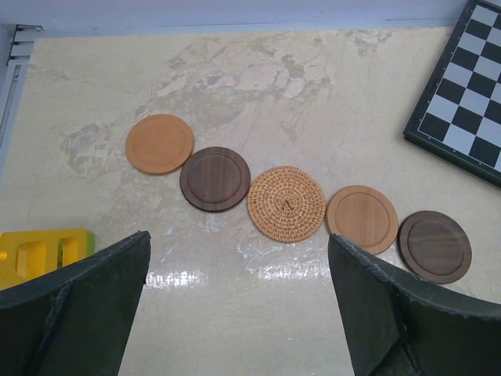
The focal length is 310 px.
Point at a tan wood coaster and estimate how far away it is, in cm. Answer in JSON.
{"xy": [159, 144], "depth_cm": 40.3}
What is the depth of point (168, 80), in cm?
44.9
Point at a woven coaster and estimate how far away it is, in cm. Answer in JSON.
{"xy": [286, 201], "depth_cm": 38.2}
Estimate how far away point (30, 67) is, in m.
0.45
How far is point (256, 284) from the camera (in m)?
0.35
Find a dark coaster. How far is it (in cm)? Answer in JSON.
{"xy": [434, 243], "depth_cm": 36.9}
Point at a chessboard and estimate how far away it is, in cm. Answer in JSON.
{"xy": [455, 123], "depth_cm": 41.4}
